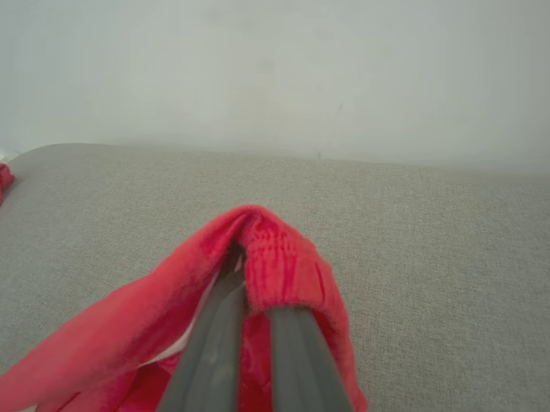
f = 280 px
| depth to the surface at (378,320) | 19.1 cm |
| depth reading for the surface at (540,357) | 16.4 cm |
| the surface at (547,114) to the surface at (540,357) dist | 34.7 cm |
